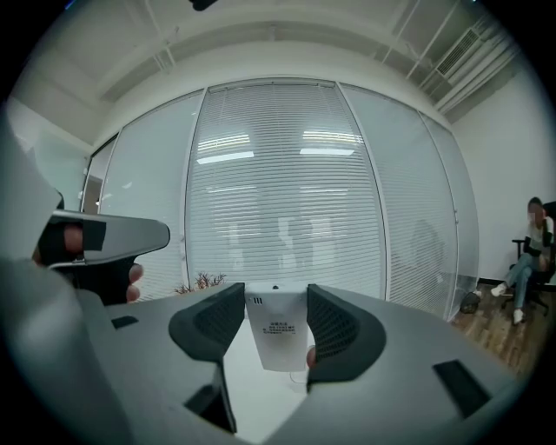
### I want to know how far the white remote control located at column 278, row 335 is from the camera. (in inches) No need to be exact.
4 inches.

### Give me the depth of pixel column 175, row 115. (in inches) No need to be exact.
28 inches.

### At what distance from the camera does pixel column 241, row 290 appear, in inches? No need to be exact.
3 inches.

### Depth estimate for pixel column 393, row 270, please. (in inches) No need to be exact.
22 inches.

### How far from the camera would you say pixel column 216, row 127 is, in inches? No need to be exact.
27 inches.

### Which is farther from the spot the photo was taken from, pixel column 277, row 179 or pixel column 292, row 288?
Pixel column 277, row 179.

### Give the 3D distance separating the white remote control located at column 278, row 335 and pixel column 393, row 270. (in inches) No need to be exact.
32 inches.

